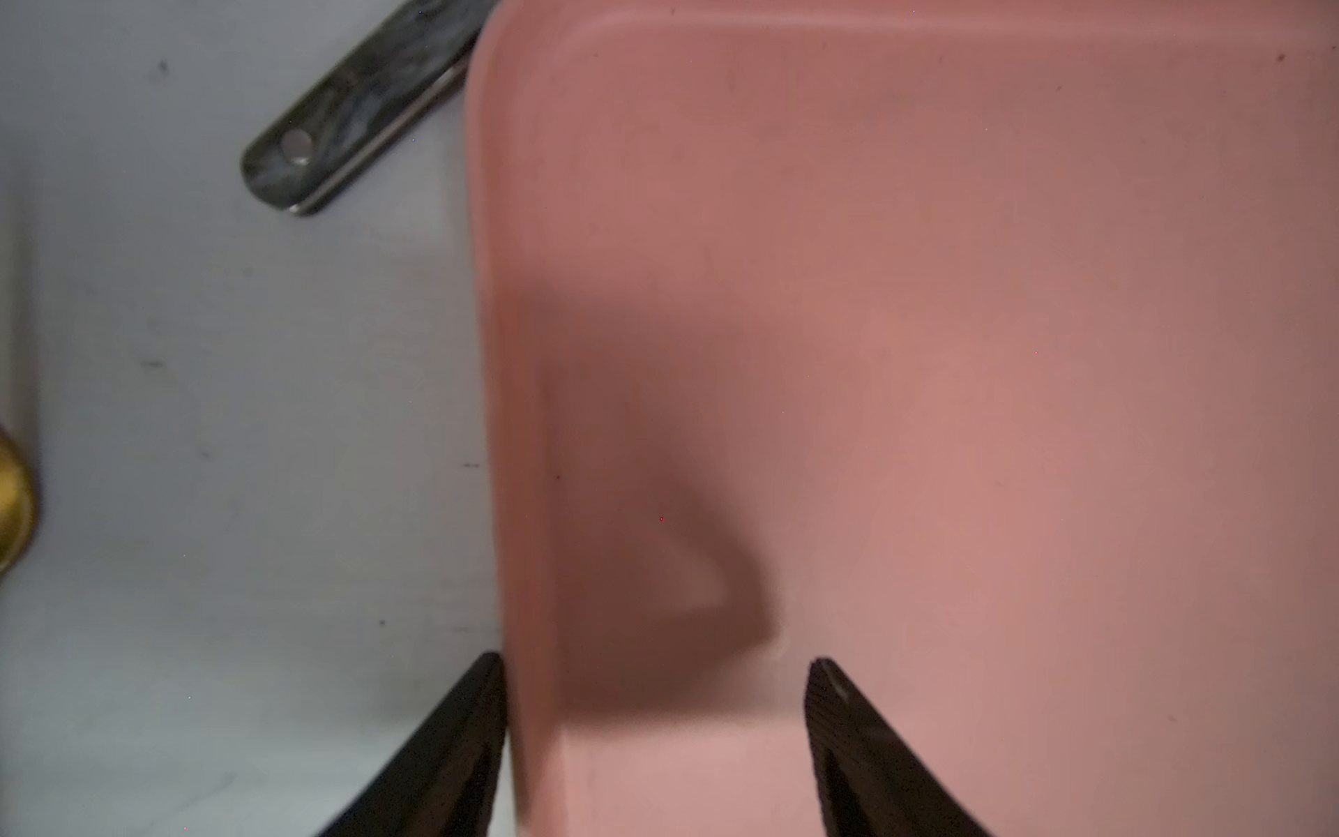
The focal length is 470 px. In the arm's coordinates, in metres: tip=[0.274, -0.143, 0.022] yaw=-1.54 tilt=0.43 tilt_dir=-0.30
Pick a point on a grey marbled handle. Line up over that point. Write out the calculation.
Grey marbled handle: pixel (356, 107)
Where the gripper would land: (654, 642)
Error right in the picture ≈ -0.054 m
Error up in the picture ≈ 0.103 m
Picture right, in the arm's axes = (cos(yaw), sin(yaw)) = (cos(-1.54), sin(-1.54)) = (0.031, -1.000)
Picture up, in the arm's axes = (-sin(yaw), cos(yaw)) = (1.000, 0.031)
Move = error right × picture right + error up × picture up = -0.054 × (0.031, -1.000) + 0.103 × (1.000, 0.031) = (0.101, 0.057) m
Target = tip + move = (0.274, -0.143) + (0.101, 0.057) = (0.375, -0.086) m
Distance to move = √(0.101² + 0.057²) = 0.116 m
Already lined up (within 0.02 m)? 0.116 ≥ 0.02, so no
